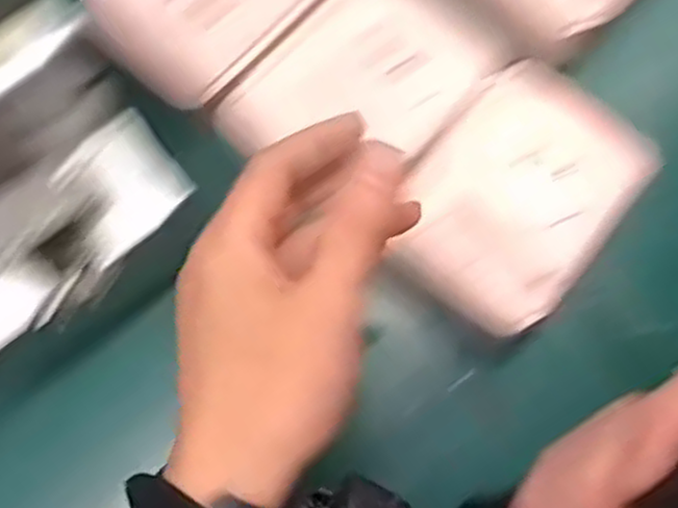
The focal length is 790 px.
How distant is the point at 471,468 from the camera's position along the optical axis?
49.3 cm

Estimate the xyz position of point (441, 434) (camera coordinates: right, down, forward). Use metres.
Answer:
(0.065, 0.115, 0.496)

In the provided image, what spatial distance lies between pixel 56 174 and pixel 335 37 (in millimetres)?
166

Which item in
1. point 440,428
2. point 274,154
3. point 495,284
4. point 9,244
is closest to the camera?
point 274,154

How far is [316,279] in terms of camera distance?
0.861ft

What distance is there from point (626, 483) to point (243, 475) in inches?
4.83

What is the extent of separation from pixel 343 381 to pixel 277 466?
0.117 ft

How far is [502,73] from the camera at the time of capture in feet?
1.41

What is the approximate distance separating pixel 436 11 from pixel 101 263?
225mm

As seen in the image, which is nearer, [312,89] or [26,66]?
[26,66]

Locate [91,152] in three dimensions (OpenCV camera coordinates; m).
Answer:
(-0.113, -0.046, 0.364)

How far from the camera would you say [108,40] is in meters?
0.44

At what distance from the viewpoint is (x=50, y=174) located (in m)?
0.36

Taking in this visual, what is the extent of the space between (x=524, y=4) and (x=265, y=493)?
1.103 ft

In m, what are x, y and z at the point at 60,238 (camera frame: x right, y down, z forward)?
(-0.126, -0.006, 0.358)

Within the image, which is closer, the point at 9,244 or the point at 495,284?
the point at 9,244

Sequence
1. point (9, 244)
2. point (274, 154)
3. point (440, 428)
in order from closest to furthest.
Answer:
point (274, 154) < point (9, 244) < point (440, 428)

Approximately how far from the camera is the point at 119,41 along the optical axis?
442 mm

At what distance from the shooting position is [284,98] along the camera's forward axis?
0.43 meters

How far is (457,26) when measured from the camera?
17.22 inches

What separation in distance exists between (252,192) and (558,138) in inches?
7.92

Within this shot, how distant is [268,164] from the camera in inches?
11.60
